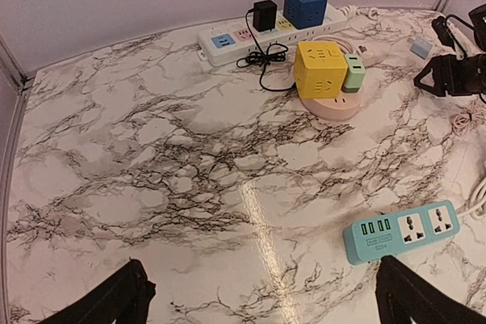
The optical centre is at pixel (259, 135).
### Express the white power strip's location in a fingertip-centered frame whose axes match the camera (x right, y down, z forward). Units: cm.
(-5.7, -21.0, 35.0)

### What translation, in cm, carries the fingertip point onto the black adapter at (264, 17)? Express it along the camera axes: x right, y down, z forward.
(0.7, -25.8, 35.1)

